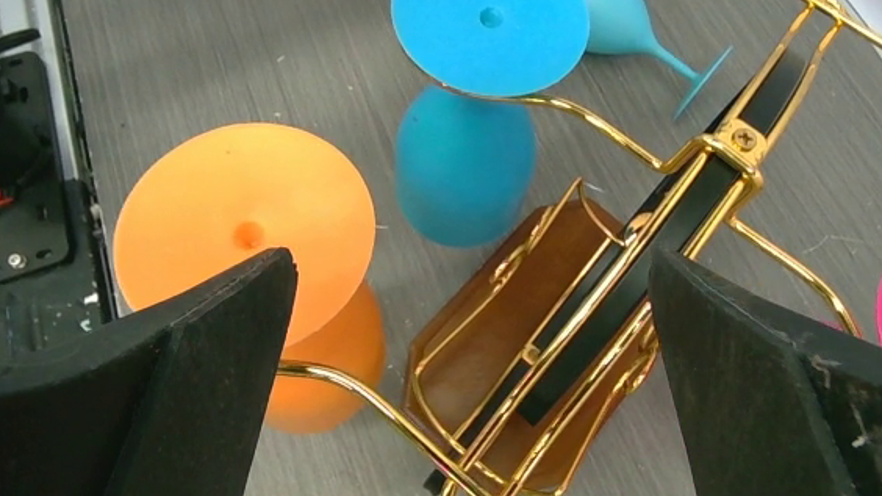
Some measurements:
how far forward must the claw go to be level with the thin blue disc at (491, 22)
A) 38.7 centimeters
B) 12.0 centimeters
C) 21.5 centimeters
B
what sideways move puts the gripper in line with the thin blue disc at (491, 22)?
0.7 centimeters right
